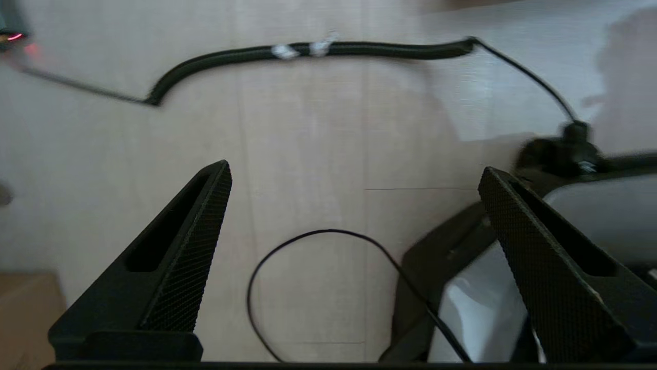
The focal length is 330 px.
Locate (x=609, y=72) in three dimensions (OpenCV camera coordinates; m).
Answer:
(0.449, -0.186, 0.529)

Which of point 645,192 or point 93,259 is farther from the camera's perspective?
point 93,259

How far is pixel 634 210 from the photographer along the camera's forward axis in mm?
359

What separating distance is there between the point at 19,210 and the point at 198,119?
41.1 centimetres

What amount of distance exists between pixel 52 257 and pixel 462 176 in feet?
2.66

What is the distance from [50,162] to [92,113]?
13.2cm

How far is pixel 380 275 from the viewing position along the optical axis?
0.65 meters

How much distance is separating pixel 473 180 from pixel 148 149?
57.6 centimetres

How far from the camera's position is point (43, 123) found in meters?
0.58

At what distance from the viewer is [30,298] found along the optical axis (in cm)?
62.6

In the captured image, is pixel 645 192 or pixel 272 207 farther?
pixel 272 207

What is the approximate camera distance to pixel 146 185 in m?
0.61

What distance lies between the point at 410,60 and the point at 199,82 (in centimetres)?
34.7

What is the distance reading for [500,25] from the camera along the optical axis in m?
0.52

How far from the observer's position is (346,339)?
69.1 centimetres

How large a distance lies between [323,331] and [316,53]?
0.53 m

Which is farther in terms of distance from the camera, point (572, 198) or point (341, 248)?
point (341, 248)

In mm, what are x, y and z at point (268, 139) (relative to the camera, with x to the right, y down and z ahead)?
(-104, -85, 577)

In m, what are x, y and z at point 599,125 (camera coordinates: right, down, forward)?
(0.453, -0.107, 0.552)

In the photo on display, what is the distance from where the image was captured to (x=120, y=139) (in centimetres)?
58.5

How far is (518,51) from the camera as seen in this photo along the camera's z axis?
1.720 ft
